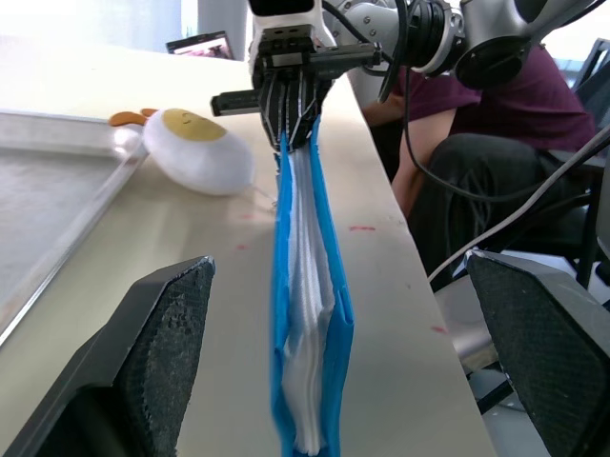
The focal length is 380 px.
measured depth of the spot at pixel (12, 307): 18.2 centimeters
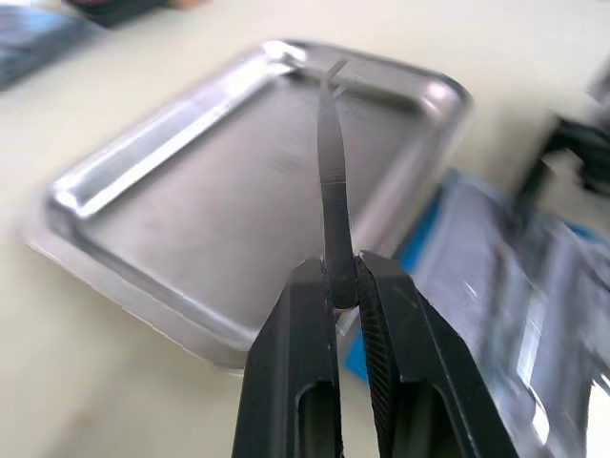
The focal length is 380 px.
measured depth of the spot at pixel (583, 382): 17.0 centimeters
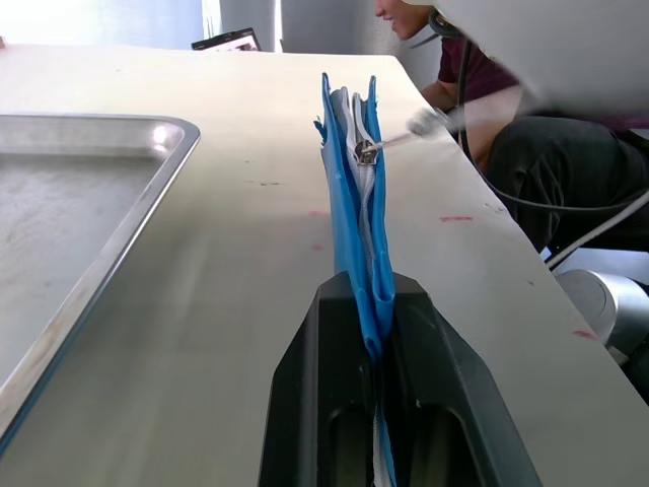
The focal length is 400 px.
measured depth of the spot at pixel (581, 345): 16.6 centimeters
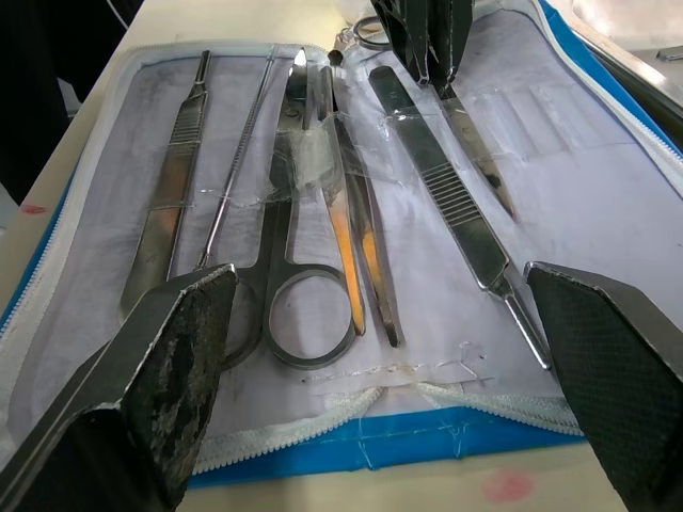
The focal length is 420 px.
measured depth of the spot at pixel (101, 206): 11.7 centimeters
